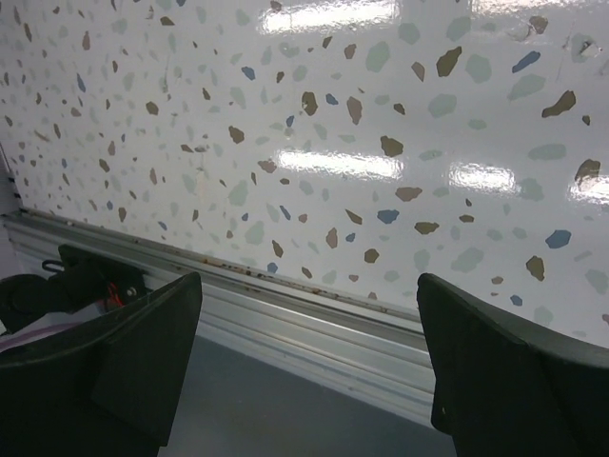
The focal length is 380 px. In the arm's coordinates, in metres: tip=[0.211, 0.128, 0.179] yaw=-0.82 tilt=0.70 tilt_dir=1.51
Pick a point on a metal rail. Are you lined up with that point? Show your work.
Metal rail: pixel (314, 305)
Going straight down, the gripper lands at: (423, 183)
Gap right in the picture ≈ -0.099 m
Gap up in the picture ≈ -0.144 m
Picture right, in the arm's axes = (cos(yaw), sin(yaw)) = (cos(-0.82), sin(-0.82)) = (0.682, -0.731)
Picture up, in the arm's axes = (-sin(yaw), cos(yaw)) = (0.731, 0.682)
Move = gap right × picture right + gap up × picture up = -0.099 × (0.682, -0.731) + (-0.144) × (0.731, 0.682) = (-0.173, -0.026) m
New position = tip + move = (0.211, 0.128) + (-0.173, -0.026) = (0.038, 0.102) m
Distance to move = √((-0.173)² + (-0.026)²) = 0.175 m
Lined up (within 0.02 m)? 0.175 ≥ 0.02, so no
